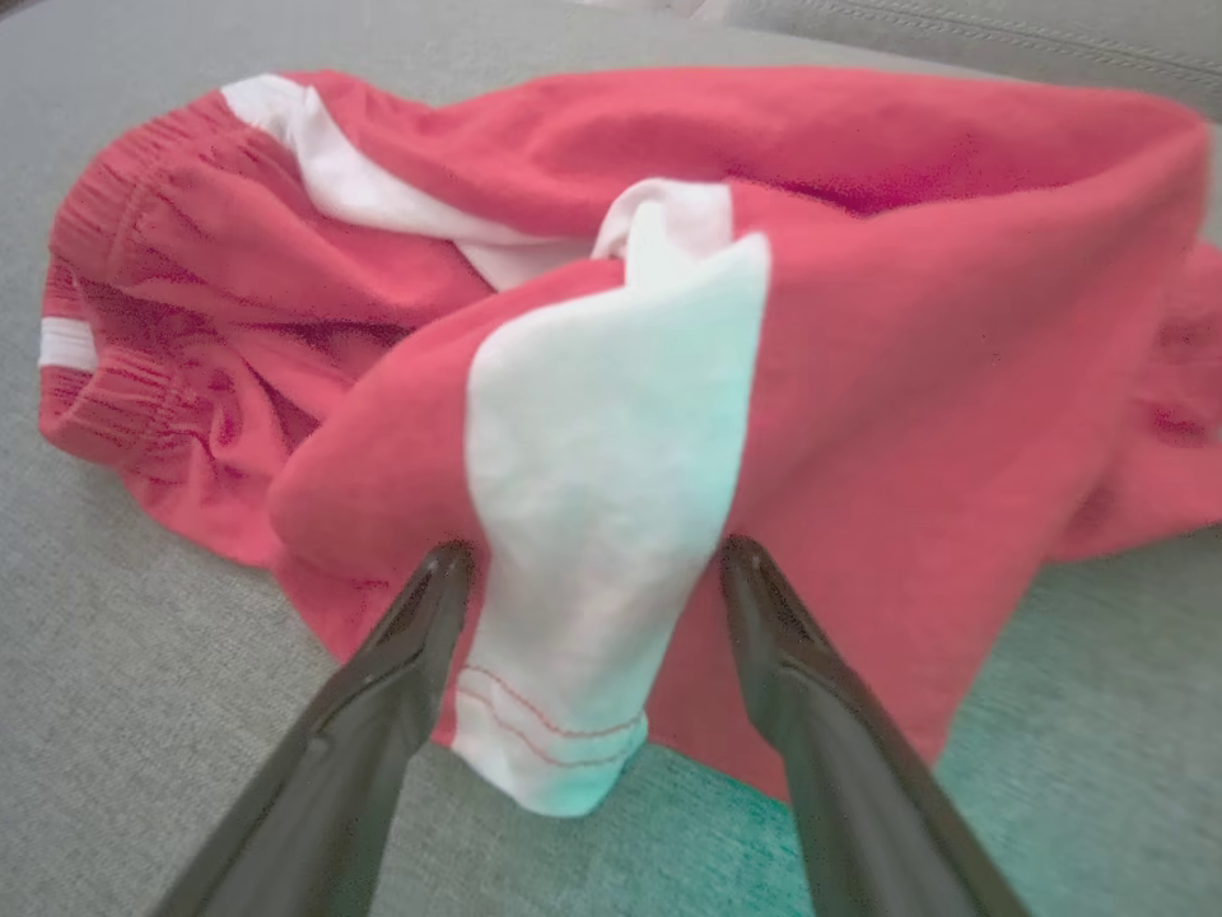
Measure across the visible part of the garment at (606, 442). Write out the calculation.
Physical span ≈ 24.9 cm
Endpoints: (60, 448), (1219, 436)
Span in the image = √((1219 - 60)² + (448 - 436)²) = 1159 px
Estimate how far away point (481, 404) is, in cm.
9.0
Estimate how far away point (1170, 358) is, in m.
0.125
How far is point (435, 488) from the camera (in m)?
0.099
